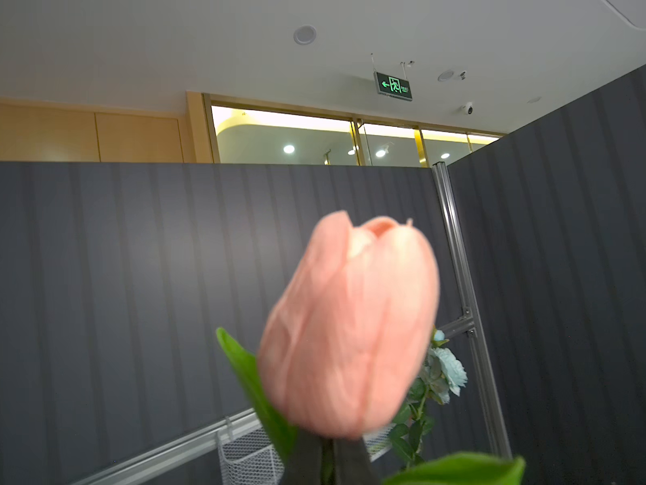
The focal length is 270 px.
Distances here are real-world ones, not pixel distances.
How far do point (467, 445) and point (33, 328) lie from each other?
3.358 feet

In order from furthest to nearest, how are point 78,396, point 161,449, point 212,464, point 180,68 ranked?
point 180,68
point 212,464
point 161,449
point 78,396

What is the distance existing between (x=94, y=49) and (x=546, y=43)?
10.080ft

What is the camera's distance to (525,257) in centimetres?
72.8

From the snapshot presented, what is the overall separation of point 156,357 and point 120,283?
13.5 centimetres

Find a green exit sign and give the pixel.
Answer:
(393, 86)

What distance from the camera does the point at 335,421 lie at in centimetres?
6.3

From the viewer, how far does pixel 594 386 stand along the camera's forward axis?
63.1 centimetres

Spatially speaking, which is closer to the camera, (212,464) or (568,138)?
(212,464)

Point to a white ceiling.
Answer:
(147, 42)

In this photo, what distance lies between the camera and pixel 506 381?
0.807 m

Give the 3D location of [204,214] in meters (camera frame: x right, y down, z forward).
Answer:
(-0.241, -0.054, 0.554)

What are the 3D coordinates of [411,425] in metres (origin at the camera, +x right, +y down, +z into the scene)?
(0.168, 0.324, 0.511)

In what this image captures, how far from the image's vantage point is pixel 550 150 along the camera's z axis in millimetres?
660

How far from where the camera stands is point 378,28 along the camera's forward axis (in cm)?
170.0

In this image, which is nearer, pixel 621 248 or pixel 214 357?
pixel 214 357

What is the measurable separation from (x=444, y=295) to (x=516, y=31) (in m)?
2.149

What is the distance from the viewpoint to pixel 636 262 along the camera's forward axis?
552mm

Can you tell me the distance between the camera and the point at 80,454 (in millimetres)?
409
